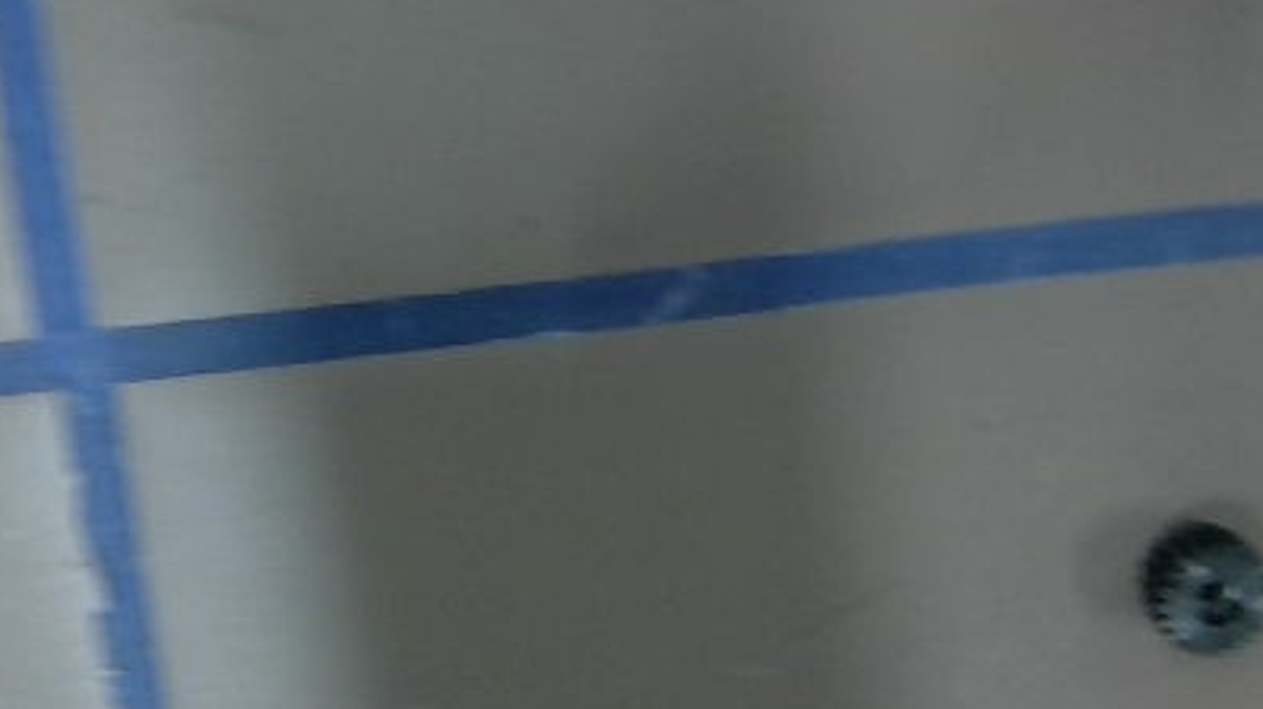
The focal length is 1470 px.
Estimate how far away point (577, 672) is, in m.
0.27
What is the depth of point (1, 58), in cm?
24.4
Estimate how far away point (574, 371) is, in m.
0.26
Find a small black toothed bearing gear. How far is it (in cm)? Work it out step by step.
Position in the image: (1207, 580)
Opposite edges: (1158, 541), (1254, 637)
Size in the image = √((1254 - 1158)² + (637 - 541)²) = 136 px
Actual size ≈ 2.6 cm
Depth = focal length · actual size / size in the image = 1470 · 2.6 / 136 = 28.1 cm
